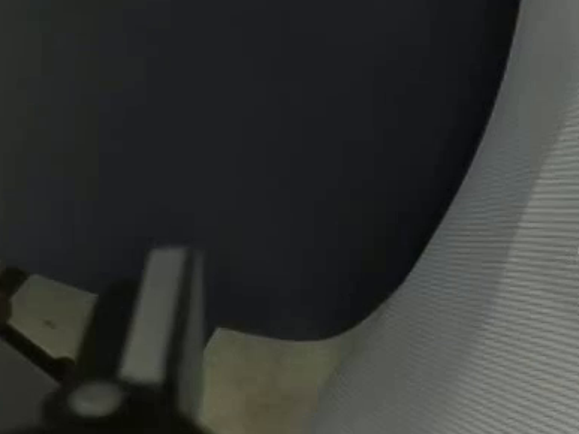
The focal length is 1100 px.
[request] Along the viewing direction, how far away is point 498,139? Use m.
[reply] 0.712
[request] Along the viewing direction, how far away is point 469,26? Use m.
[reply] 0.796
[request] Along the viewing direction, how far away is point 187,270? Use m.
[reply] 0.150
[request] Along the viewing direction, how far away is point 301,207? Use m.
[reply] 0.859
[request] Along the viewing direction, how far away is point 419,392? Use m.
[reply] 0.607
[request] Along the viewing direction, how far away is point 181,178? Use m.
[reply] 0.866
